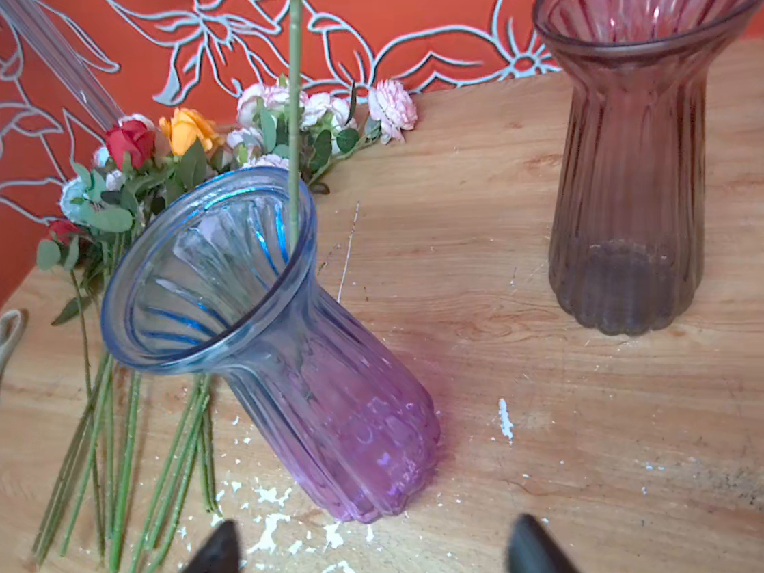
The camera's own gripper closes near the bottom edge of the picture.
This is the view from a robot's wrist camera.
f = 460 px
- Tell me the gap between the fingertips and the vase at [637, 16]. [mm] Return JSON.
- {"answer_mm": 278}
